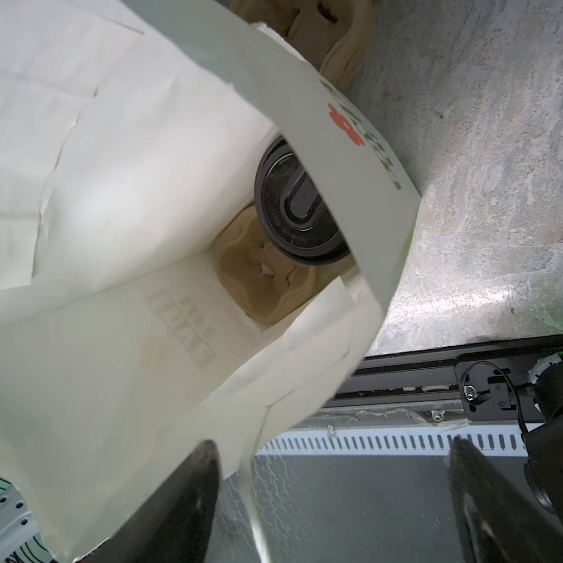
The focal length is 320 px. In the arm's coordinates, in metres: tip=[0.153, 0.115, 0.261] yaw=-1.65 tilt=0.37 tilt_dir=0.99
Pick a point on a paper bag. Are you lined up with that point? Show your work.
Paper bag: pixel (77, 137)
Spot straight below the gripper: (411, 258)
Offset right in the image ≈ -0.122 m
Offset up in the image ≈ 0.091 m
Image right, in the arm's axes = (cos(yaw), sin(yaw)) = (cos(-1.65), sin(-1.65)) = (-0.079, -0.997)
Image up, in the arm's axes = (-sin(yaw), cos(yaw)) = (0.997, -0.079)
Move = offset right × image right + offset up × image up = -0.122 × (-0.079, -0.997) + 0.091 × (0.997, -0.079) = (0.100, 0.114) m
Goal = tip + move = (0.153, 0.115) + (0.100, 0.114) = (0.253, 0.229) m
Length of the move = √(0.100² + 0.114²) = 0.152 m
Lined up (within 0.02 m)? 0.152 ≥ 0.02, so no
